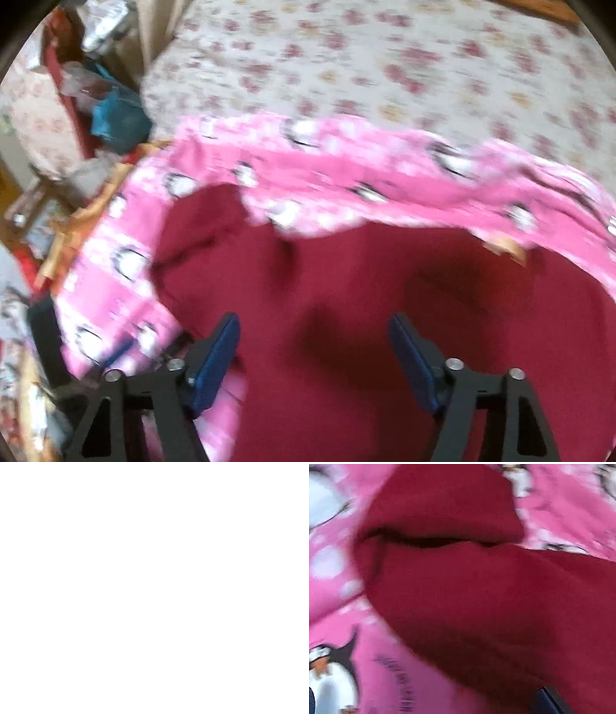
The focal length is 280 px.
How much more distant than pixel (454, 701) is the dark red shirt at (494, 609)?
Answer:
2.8 centimetres
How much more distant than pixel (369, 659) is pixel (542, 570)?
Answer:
4.3 centimetres
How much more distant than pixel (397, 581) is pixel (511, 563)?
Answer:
2.9 centimetres
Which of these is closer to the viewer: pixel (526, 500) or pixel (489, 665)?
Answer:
Pixel (489, 665)
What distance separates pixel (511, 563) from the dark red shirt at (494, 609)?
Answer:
4.8 centimetres
